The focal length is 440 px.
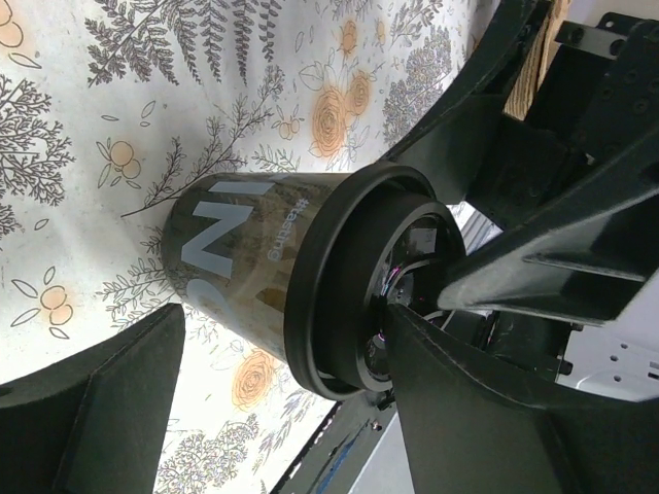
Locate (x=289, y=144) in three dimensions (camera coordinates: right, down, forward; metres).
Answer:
(-0.024, -0.060, 0.261)

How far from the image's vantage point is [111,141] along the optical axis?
166mm

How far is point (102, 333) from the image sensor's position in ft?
0.584

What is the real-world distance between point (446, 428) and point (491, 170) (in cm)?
17.3

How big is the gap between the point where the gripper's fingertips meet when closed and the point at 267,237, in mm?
24

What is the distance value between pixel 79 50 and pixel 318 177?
9.6cm

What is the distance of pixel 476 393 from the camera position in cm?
7.8

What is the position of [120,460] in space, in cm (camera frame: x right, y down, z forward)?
(-4.5, 4.6, 9.0)

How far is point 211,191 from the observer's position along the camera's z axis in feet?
0.606

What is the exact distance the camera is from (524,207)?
0.222m

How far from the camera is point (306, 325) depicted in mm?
132

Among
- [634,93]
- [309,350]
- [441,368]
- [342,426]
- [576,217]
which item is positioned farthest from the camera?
[342,426]

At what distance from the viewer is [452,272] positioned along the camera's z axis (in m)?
0.160

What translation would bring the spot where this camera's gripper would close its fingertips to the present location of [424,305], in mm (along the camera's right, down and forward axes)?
(49, 1, 16)

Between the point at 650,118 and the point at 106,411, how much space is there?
0.667 ft

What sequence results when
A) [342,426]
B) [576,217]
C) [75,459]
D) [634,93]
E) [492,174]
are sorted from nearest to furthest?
[75,459] < [576,217] < [634,93] < [492,174] < [342,426]

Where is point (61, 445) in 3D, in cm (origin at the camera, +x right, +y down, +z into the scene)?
(-4.3, 3.2, 6.6)

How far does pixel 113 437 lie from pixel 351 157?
0.880ft

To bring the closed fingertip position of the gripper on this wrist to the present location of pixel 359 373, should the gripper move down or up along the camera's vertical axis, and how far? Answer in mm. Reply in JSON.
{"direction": "down", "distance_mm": 19}

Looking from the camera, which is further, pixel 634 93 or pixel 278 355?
pixel 634 93

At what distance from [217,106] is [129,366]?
14.8 cm

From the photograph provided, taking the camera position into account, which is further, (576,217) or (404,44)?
(404,44)

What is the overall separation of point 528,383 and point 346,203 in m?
0.074

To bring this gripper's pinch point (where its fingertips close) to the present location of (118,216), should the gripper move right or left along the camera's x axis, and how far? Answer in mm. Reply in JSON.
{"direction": "left", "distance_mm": 71}

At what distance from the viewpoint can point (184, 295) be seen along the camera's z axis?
0.191 m

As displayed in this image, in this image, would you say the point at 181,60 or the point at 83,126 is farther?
the point at 181,60

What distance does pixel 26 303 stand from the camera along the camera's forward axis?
0.149 metres
